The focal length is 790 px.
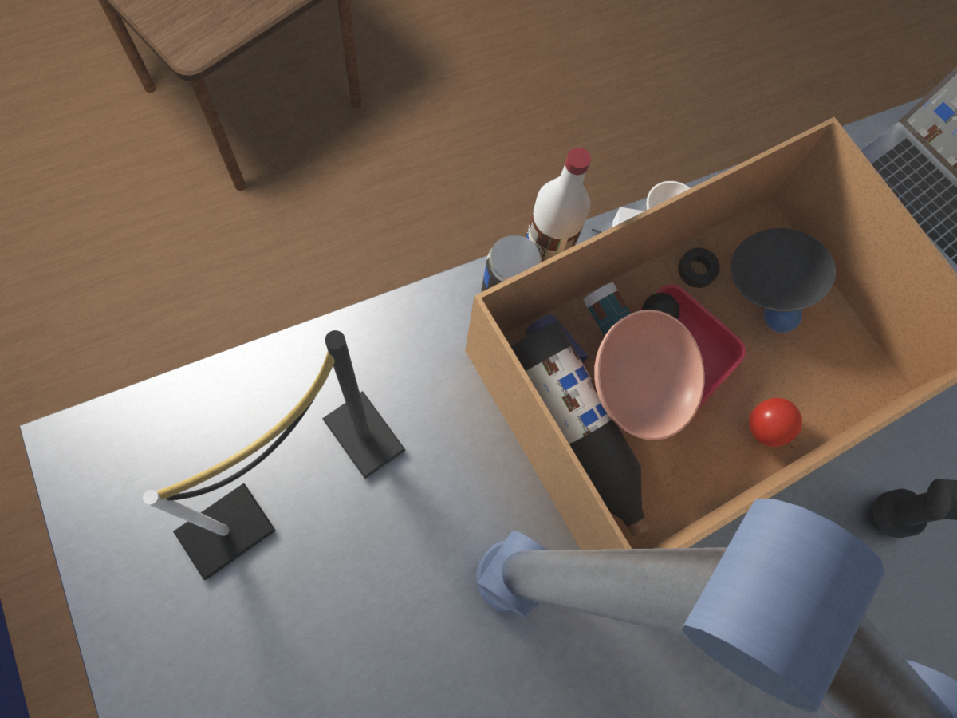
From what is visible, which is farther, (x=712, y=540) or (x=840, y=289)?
(x=840, y=289)

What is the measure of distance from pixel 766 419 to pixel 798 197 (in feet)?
1.267

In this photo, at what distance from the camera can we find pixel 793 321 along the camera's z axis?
1228mm

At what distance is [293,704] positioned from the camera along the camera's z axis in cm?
105.9

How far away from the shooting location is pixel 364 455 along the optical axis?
1.155 m

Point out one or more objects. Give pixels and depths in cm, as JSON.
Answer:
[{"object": "bottle", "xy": [561, 207], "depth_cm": 107.8}]

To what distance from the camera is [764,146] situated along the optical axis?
2157mm

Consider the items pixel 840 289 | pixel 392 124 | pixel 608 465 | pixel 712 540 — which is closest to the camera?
pixel 608 465

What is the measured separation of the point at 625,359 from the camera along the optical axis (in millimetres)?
1132

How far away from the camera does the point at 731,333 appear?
4.006 feet

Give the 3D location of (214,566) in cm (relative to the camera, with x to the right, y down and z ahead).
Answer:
(-36.4, 28.5, 109.2)

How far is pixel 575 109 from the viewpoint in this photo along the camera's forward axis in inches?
84.71

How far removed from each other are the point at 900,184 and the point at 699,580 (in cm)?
115.8

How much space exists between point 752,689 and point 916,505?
1.132ft

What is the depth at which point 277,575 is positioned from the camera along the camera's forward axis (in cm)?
110.9

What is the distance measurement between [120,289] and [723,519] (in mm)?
1537

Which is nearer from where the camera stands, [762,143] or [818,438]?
[818,438]

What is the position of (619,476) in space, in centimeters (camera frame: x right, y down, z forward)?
(18.9, 15.8, 106.4)
